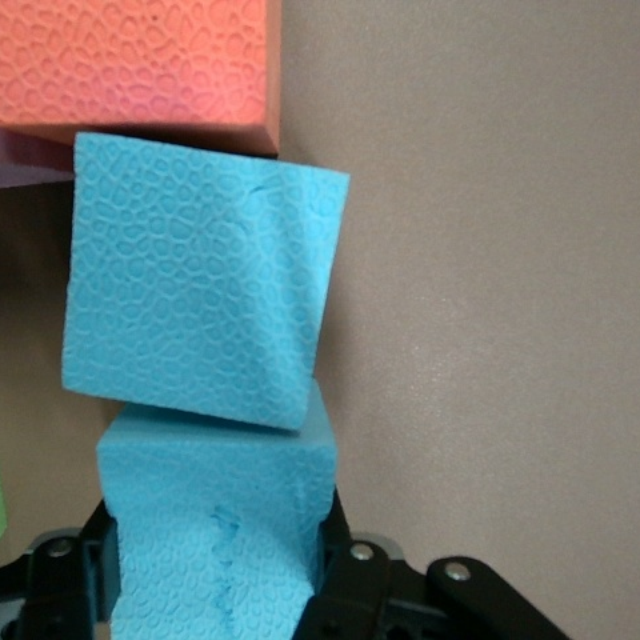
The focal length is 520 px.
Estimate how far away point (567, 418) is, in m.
0.176
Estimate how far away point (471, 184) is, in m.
0.162
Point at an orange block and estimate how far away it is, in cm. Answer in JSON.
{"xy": [183, 72], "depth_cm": 10.4}
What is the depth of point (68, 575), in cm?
10.4
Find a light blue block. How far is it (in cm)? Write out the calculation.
Position in the image: (204, 250)
Edges: (169, 407), (214, 152)
Span in the image = sqrt((214 - 169)**2 + (407 - 152)**2) = 259 px
Physical span ~ 5.9 cm
Distance = focal length * physical span / span in the image = 520 * 5.9 / 259 = 11.8 cm
